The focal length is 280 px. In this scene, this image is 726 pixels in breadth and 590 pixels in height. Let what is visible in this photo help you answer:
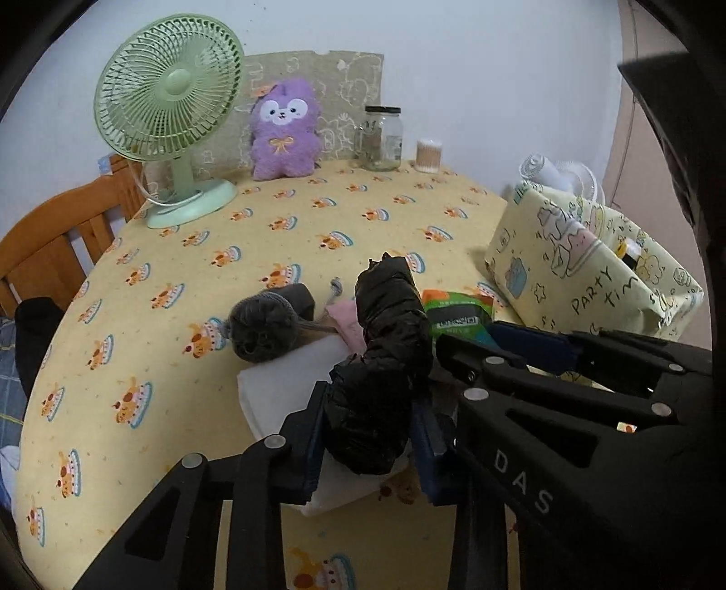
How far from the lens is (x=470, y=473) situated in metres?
0.061

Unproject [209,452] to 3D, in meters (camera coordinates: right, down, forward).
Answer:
(-0.087, 0.075, 0.125)

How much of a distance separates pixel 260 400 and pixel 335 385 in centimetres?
5.2

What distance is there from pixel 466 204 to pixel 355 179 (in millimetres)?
200

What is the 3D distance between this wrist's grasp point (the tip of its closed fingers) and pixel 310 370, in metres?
0.035

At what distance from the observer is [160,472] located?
0.109m

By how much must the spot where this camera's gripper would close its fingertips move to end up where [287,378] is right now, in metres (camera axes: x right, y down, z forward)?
(-0.041, -0.003, 0.010)

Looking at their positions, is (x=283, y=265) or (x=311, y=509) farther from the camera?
(x=283, y=265)

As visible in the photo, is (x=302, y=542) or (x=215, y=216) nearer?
(x=302, y=542)

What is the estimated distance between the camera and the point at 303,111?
0.411 metres

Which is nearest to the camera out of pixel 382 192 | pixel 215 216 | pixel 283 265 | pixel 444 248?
pixel 283 265

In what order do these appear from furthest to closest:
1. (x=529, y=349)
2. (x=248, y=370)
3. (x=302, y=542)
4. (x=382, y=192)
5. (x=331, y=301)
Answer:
(x=382, y=192), (x=331, y=301), (x=248, y=370), (x=529, y=349), (x=302, y=542)

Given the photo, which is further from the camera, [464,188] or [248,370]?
[464,188]

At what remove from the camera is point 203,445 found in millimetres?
127

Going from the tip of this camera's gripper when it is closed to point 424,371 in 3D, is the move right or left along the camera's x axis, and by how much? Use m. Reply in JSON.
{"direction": "right", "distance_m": 0.024}

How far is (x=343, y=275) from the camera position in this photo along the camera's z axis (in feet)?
0.799

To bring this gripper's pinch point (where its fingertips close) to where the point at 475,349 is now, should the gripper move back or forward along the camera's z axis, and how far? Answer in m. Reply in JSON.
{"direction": "back", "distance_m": 0.024}

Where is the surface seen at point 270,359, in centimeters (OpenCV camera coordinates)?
(-5.4, 2.3, 14.8)

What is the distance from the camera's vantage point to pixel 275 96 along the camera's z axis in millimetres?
393

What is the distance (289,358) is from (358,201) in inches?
11.63

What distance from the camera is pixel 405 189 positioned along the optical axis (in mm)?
428

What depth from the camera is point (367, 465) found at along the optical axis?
96 millimetres

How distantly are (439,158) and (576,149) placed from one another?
729 millimetres

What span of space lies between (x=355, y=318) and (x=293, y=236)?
0.160 m

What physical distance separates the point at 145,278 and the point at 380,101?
0.593m

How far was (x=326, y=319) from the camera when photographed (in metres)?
0.191

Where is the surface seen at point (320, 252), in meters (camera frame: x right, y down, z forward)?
(-0.046, -0.065, 0.271)
